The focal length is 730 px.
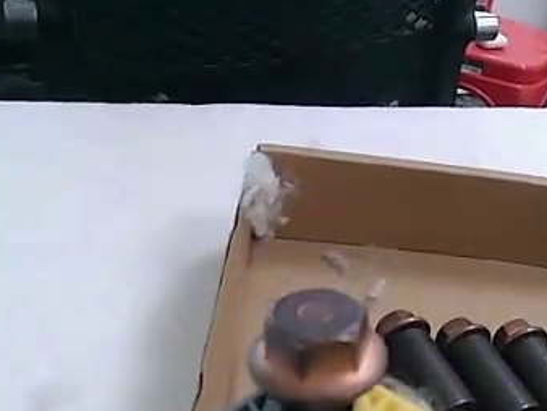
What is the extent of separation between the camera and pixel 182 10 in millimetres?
614

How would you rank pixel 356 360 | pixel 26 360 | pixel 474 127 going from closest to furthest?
1. pixel 356 360
2. pixel 26 360
3. pixel 474 127

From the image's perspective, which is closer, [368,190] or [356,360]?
[356,360]

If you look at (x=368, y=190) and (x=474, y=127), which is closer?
(x=368, y=190)

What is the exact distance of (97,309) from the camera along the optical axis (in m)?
0.259

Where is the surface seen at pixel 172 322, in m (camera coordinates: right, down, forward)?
(-0.035, 0.041, 0.257)

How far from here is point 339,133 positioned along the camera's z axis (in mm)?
369

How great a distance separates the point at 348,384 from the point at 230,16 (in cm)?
54.1

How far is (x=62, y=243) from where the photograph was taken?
285 mm

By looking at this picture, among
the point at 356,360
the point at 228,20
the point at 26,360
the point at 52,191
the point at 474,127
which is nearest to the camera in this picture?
the point at 356,360

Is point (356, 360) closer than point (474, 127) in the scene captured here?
Yes

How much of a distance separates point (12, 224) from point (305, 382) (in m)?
0.208

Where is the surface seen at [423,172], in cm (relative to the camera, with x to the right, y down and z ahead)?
(5.8, -1.3, 28.0)

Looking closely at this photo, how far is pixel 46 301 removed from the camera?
10.23 inches

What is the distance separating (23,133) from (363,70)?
1.269 feet

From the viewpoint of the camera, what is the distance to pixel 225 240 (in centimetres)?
29.7

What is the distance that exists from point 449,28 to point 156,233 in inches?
17.71

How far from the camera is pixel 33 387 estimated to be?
23.0cm

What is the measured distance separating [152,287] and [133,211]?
1.87 inches

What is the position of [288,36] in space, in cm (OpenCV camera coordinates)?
(1.4, -14.3, 63.6)

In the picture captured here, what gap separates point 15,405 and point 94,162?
133mm

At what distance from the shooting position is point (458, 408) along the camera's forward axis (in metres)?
0.224

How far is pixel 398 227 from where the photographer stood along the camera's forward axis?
0.296 m
